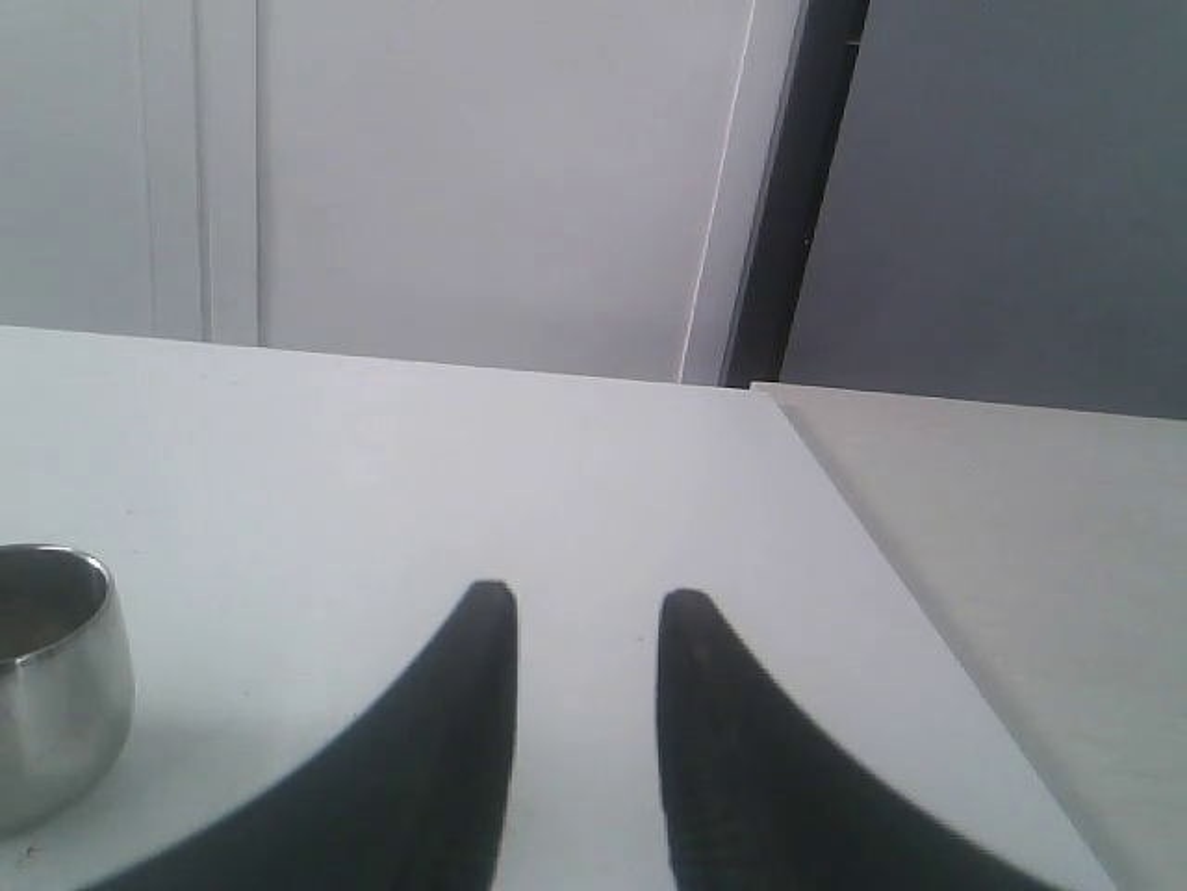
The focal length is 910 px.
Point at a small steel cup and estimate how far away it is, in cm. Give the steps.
Pixel: (67, 691)
Opposite edges: (66, 548), (66, 804)
Apparent size = 804 − 548 = 256 px
Actual size ≈ 9.1 cm
Depth = focal length × actual size ÷ apparent size = 910 × 9.1 ÷ 256 = 32.3 cm
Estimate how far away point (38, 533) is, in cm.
48.7
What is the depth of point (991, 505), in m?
0.651
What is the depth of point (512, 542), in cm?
53.5
